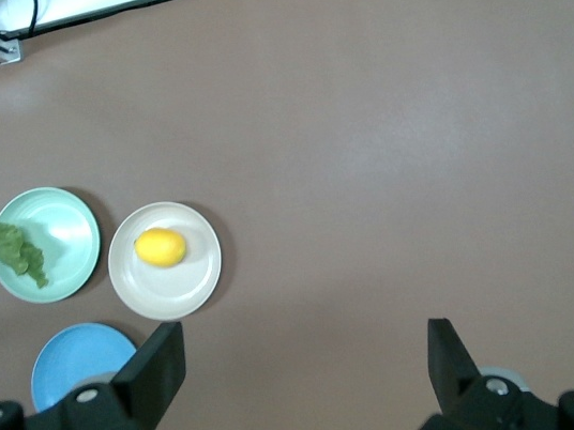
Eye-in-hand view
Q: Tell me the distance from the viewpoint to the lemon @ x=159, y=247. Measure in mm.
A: 666
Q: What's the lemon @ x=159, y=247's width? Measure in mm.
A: 80
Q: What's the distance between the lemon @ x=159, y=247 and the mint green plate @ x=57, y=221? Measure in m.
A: 0.225
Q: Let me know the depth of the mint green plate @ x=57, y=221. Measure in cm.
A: 73.4
